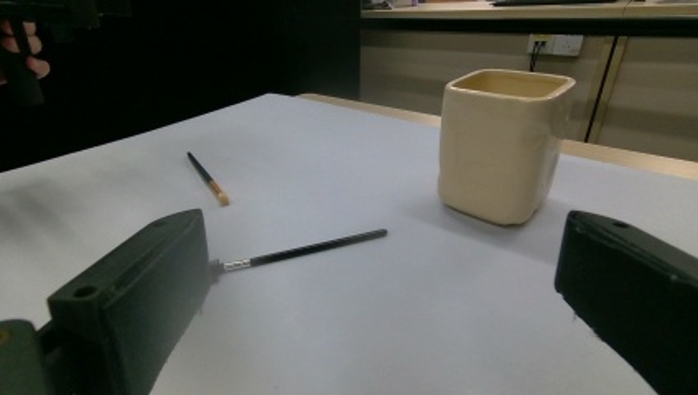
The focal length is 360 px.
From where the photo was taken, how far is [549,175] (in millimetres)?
294

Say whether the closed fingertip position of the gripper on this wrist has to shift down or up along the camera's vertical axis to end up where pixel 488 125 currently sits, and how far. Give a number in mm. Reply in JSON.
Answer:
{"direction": "up", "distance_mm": 59}

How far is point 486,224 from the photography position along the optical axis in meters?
0.308

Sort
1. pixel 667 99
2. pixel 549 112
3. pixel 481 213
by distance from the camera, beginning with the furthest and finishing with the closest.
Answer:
pixel 667 99
pixel 481 213
pixel 549 112

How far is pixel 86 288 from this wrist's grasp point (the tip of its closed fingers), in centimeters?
7.6

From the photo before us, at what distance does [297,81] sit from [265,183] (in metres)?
0.905

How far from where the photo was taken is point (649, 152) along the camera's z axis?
49.55 inches

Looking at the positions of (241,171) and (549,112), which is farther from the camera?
(241,171)

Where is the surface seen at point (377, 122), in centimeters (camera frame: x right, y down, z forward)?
(4.5, -11.3, 54.8)

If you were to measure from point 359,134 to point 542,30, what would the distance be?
804 mm

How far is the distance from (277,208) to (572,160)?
33.0cm

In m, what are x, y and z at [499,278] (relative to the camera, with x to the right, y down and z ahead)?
(0.107, 0.058, 0.252)

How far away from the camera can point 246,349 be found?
0.707 feet

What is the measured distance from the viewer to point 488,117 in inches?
10.34

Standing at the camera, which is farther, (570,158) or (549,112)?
(570,158)

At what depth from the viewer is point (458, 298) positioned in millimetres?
239

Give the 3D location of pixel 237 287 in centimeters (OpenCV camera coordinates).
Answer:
(-8.1, 6.7, 26.2)

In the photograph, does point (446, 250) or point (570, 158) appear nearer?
point (446, 250)

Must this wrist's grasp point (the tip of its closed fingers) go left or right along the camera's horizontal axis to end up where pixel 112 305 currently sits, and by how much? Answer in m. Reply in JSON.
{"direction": "left", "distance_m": 0.045}

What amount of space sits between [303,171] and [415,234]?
169 millimetres

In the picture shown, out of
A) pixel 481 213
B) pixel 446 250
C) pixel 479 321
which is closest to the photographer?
pixel 479 321

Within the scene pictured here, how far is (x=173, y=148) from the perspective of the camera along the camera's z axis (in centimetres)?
50.8

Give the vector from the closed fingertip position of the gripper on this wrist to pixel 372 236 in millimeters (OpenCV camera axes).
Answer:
(12, 27, 189)

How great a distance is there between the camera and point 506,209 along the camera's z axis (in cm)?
28.7

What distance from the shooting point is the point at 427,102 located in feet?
5.607

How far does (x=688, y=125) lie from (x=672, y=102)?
92 mm

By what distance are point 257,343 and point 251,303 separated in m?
0.035
